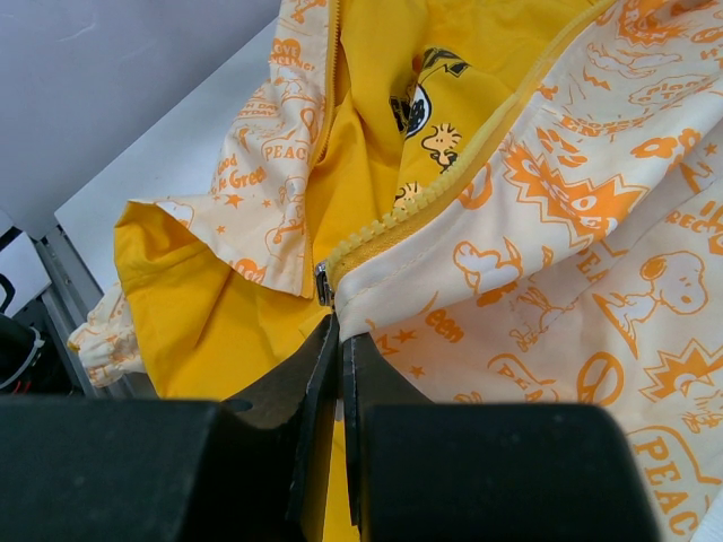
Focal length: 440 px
(1) Measure the straight-line distance from the point at (672, 139) to the yellow zipper located at (452, 192). Measure in cm.
Solution: Approximately 11.0 centimetres
(2) Which is farther from the spot the photo was taken from, the jacket located at (588, 260) or the yellow zipper located at (452, 192)?
Solution: The jacket
(3) Distance from camera to the point at (346, 145) minus distance to the point at (630, 268): what is it (cm)?
Solution: Approximately 14.3 centimetres
(4) Compute the depth of the point at (672, 139) in camera coordinates. Measure in cm.
Solution: Approximately 18.7 centimetres
(5) Quick sanity check: the point at (163, 221) more than 63 centimetres out from the camera? Answer yes or no.
Solution: No
(6) Estimate how far the point at (630, 268) lies from the jacket located at (588, 260) in the physical scene. Measure in cm.
Solution: Approximately 2.2 centimetres
(7) I wonder if the point at (165, 370) is further away from the camera than the point at (514, 167). Answer yes or no.
Solution: Yes
